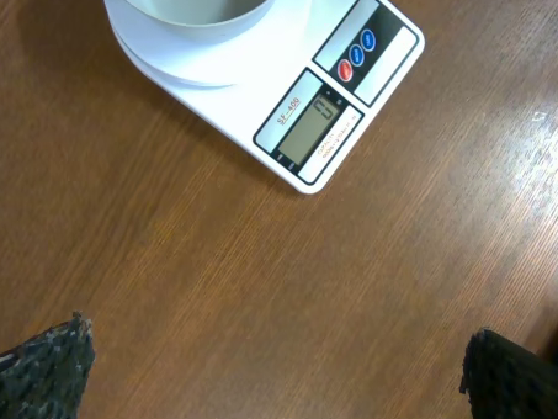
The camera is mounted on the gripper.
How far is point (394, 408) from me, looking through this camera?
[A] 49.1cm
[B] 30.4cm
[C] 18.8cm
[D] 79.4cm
B
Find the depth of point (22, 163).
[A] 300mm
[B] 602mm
A
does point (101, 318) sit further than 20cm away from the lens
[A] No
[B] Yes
B
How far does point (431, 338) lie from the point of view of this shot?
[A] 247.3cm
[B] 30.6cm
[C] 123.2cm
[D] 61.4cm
B
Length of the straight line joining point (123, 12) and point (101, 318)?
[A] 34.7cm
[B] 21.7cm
B
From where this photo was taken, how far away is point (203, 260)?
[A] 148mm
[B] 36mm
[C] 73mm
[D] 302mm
D
